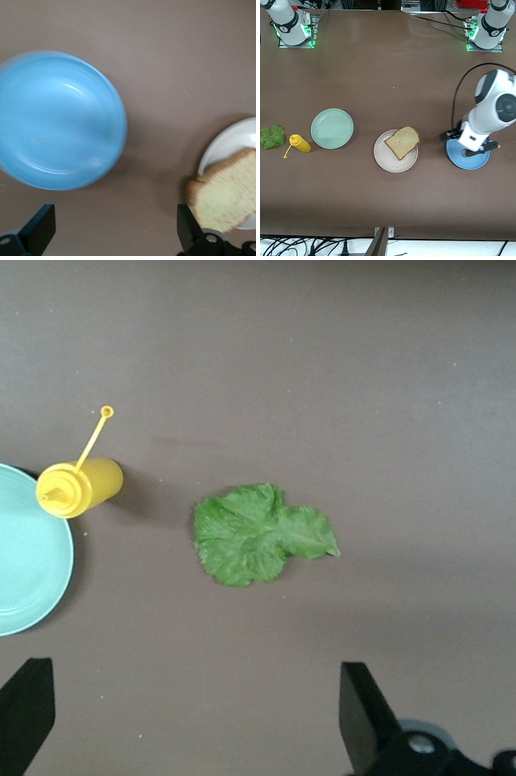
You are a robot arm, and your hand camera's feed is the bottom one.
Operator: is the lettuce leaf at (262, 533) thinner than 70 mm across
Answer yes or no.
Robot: No.
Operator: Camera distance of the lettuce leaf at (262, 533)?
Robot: 21.9 in.
